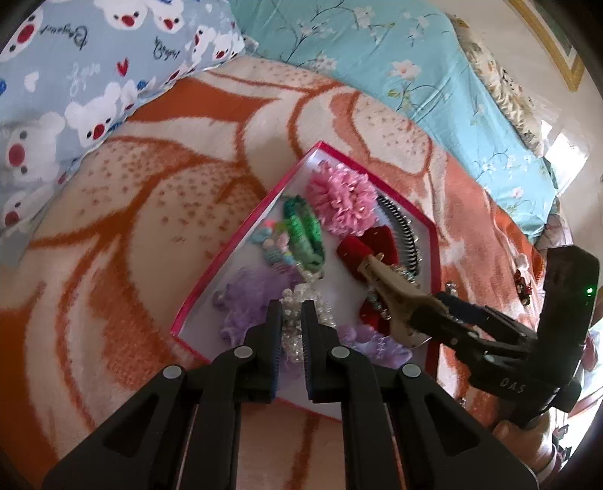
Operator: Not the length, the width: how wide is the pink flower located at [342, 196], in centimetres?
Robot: 7.8 cm
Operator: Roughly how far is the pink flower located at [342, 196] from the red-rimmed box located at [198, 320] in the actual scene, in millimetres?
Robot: 167 mm
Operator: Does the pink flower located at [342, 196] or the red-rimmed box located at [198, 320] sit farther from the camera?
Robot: The pink flower
